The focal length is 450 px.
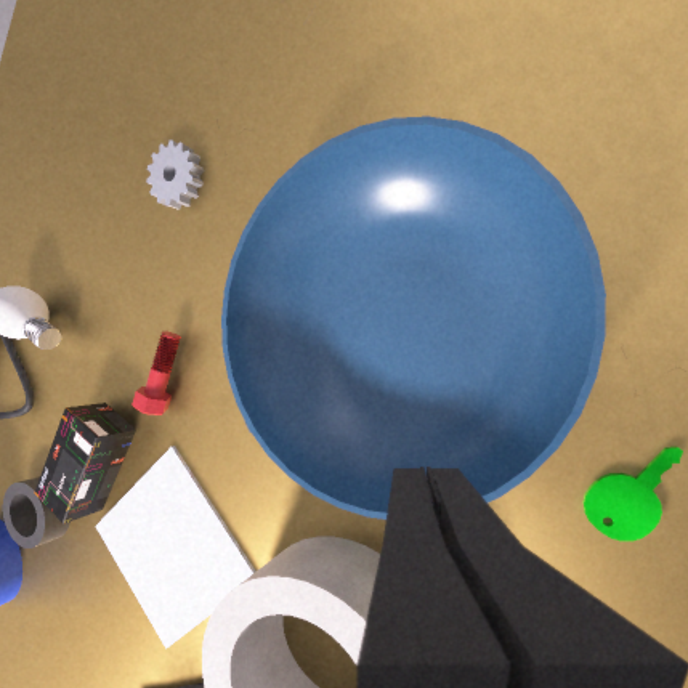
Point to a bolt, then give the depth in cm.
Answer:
(159, 377), 27.3 cm

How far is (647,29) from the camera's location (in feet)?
0.605

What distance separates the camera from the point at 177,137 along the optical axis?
28.5 cm

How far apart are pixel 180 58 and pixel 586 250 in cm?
26.0

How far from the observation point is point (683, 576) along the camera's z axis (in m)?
0.172

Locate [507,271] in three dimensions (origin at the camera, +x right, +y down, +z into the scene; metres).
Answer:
(0.071, -0.031, 0.196)

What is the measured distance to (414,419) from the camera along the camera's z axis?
0.216 m

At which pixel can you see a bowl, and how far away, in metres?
(412,311), 0.217 metres

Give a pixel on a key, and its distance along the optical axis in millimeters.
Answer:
(629, 499), 178 millimeters

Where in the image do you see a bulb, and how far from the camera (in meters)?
(21, 316), 0.306 meters

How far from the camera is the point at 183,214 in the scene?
283mm

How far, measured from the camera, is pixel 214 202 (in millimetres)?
273

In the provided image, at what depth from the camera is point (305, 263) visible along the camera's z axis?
232mm

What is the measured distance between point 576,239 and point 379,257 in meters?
0.092

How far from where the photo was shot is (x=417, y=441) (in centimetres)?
21.0

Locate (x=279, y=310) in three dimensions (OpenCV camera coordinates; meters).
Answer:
(-0.033, -0.016, 0.234)

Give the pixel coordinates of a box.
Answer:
(84, 461)

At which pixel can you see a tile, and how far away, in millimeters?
(174,547), 282 millimeters
